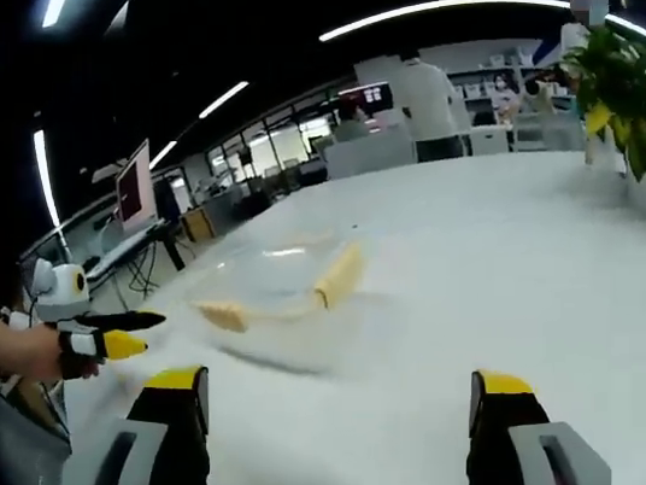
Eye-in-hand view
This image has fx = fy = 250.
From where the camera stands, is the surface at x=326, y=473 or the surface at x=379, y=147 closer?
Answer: The surface at x=326, y=473.
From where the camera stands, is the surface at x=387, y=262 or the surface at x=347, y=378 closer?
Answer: The surface at x=347, y=378.
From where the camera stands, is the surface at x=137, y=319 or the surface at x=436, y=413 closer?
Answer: The surface at x=436, y=413.
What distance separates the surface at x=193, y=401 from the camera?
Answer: 0.072m.
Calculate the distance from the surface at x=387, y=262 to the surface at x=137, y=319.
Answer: 0.347m.
